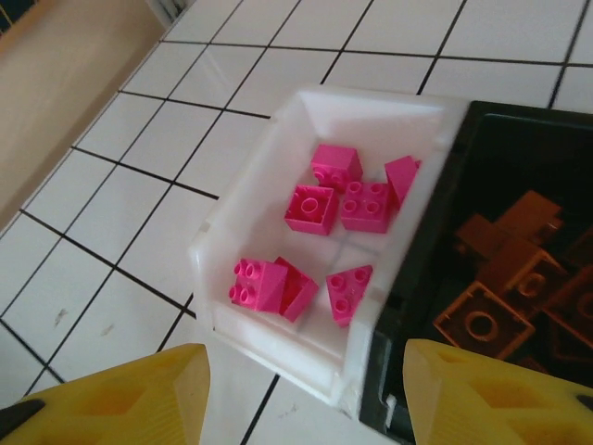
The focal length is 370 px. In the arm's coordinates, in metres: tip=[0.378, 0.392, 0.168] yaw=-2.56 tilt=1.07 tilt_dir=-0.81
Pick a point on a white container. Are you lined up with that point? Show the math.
White container: pixel (243, 222)
Where the gripper would land if lowered straight down: (375, 408)
Gap right in the image ≈ -0.071 m
Gap up in the image ≈ 0.115 m
Image right, in the arm's axes = (cos(yaw), sin(yaw)) = (cos(-2.56), sin(-2.56)) = (-0.836, -0.549)
Image up, in the arm's axes = (-sin(yaw), cos(yaw)) = (0.549, -0.836)
Move = gap right * image right + gap up * image up = -0.071 * (-0.836, -0.549) + 0.115 * (0.549, -0.836) = (0.122, -0.057) m
New position = tip + move = (0.378, 0.392) + (0.122, -0.057) = (0.500, 0.335) m
Distance to move = sqrt(0.122^2 + (-0.057)^2) = 0.135 m
Lined up (within 0.02 m)? 0.135 >= 0.02, so no
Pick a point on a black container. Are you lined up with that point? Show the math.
Black container: pixel (556, 140)
Where the gripper would land if lowered straight down: (375, 408)
Gap right in the image ≈ 0.113 m
Gap up in the image ≈ 0.116 m
Image right, in the arm's axes = (cos(yaw), sin(yaw)) = (cos(-2.56), sin(-2.56)) = (-0.836, -0.549)
Image up, in the arm's axes = (-sin(yaw), cos(yaw)) = (0.549, -0.836)
Move = gap right * image right + gap up * image up = 0.113 * (-0.836, -0.549) + 0.116 * (0.549, -0.836) = (-0.031, -0.159) m
New position = tip + move = (0.378, 0.392) + (-0.031, -0.159) = (0.347, 0.233) m
Distance to move = sqrt((-0.031)^2 + (-0.159)^2) = 0.162 m
Lined up (within 0.02 m)? 0.162 >= 0.02, so no
